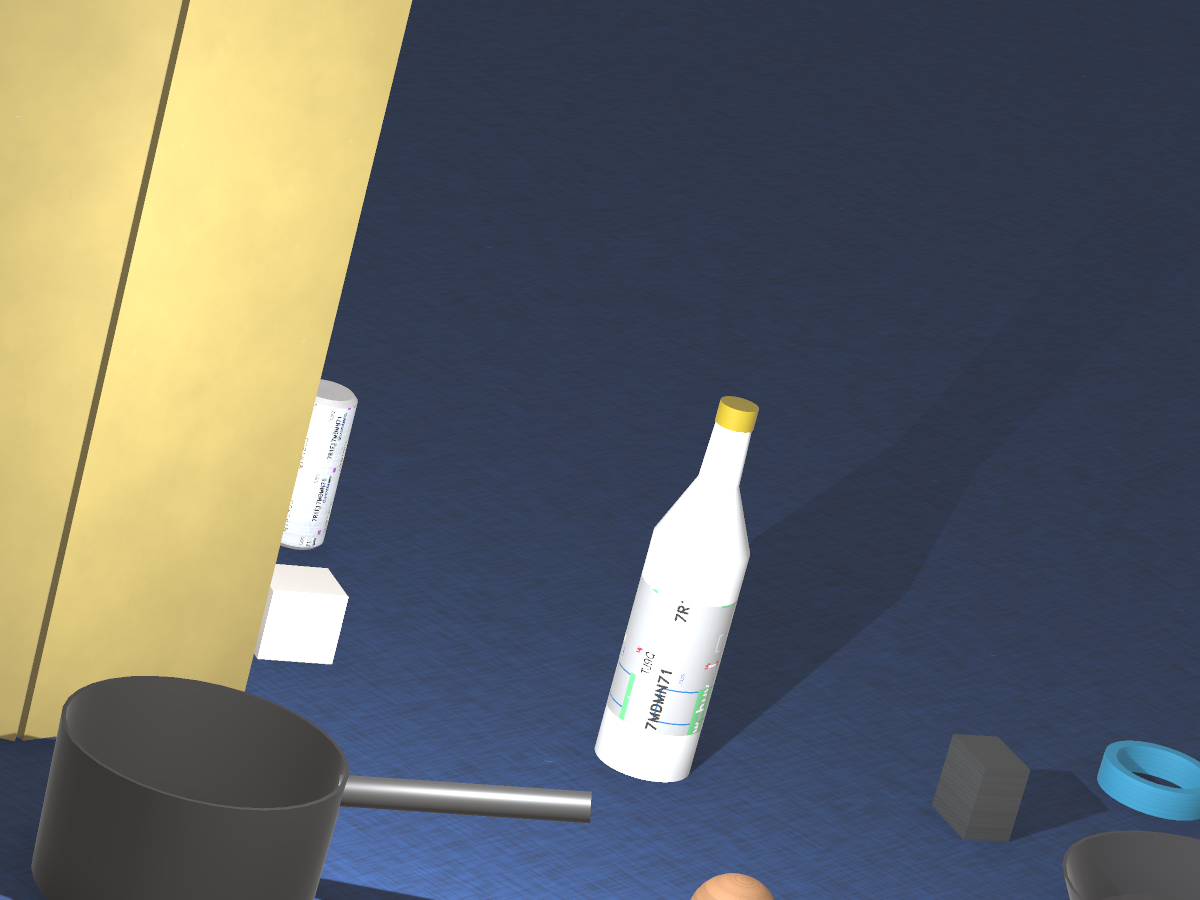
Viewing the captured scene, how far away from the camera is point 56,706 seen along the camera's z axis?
3.459 metres

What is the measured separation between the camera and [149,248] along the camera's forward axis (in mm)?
3333

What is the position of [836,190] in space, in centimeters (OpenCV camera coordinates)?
(26.3, -28.9, 531.1)

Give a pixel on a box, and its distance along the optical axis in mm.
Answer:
(301, 616), 3691 mm

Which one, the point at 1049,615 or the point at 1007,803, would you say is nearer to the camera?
the point at 1007,803

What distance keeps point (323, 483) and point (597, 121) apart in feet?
4.916

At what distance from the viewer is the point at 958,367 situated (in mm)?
4820

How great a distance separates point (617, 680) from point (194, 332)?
47.8 centimetres

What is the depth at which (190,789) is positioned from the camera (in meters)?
3.362

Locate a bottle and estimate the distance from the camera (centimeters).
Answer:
(682, 614), 361.4 centimeters

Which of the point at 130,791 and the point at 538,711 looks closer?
the point at 130,791

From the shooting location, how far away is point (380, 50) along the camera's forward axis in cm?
340.3

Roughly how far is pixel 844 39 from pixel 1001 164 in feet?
1.444

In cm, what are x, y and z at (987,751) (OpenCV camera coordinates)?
(30.2, 23.5, 371.6)

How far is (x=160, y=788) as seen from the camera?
132.24 inches

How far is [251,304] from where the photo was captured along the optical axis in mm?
3422

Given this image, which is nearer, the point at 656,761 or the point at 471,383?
the point at 656,761

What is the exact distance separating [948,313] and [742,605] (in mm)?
998

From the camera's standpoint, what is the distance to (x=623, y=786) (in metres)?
3.640
